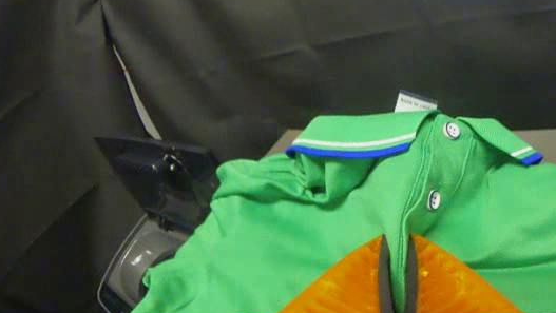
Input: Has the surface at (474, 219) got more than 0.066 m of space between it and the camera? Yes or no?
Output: Yes
